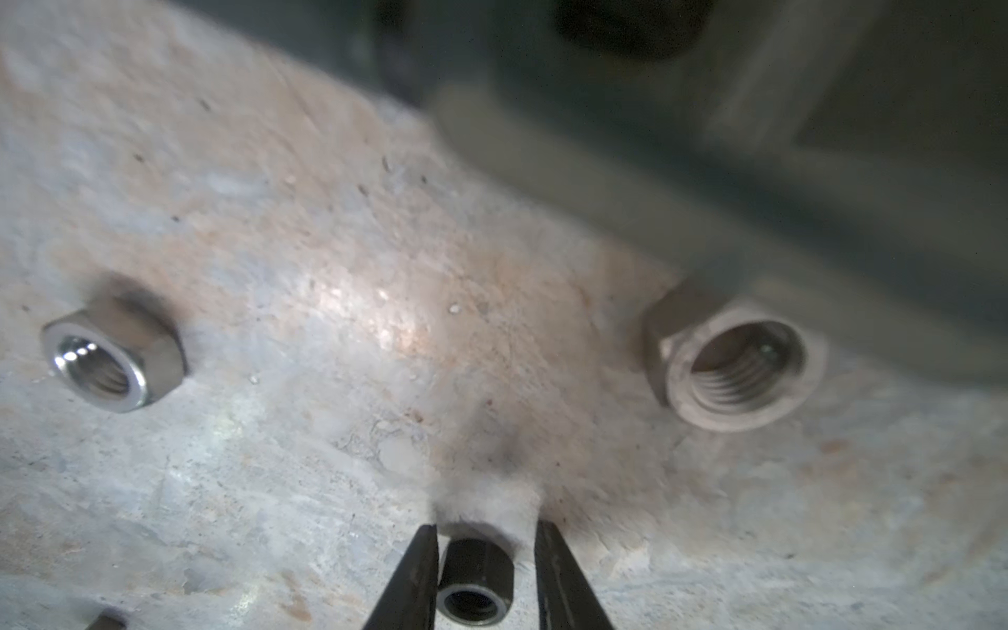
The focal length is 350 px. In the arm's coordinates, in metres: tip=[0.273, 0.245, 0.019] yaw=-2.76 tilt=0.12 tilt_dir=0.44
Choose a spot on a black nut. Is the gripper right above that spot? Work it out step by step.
Black nut: at (473, 578)
Spot straight below the gripper: (483, 524)
Error right in the picture ~ -0.001 m
Error up in the picture ~ -0.007 m
Picture right, in the arm's axes = (cos(yaw), sin(yaw)) = (cos(-2.76), sin(-2.76)) = (-0.928, -0.372)
Picture up, in the arm's axes = (-sin(yaw), cos(yaw)) = (0.372, -0.928)
Move = error right * picture right + error up * picture up = -0.001 * (-0.928, -0.372) + (-0.007) * (0.372, -0.928) = (-0.002, 0.007) m
Goal = tip + move = (0.273, 0.245) + (-0.002, 0.007) = (0.271, 0.252) m
Length of the move = sqrt((-0.002)**2 + 0.007**2) = 0.007 m
Lined up (within 0.02 m)? 0.007 < 0.02, so yes
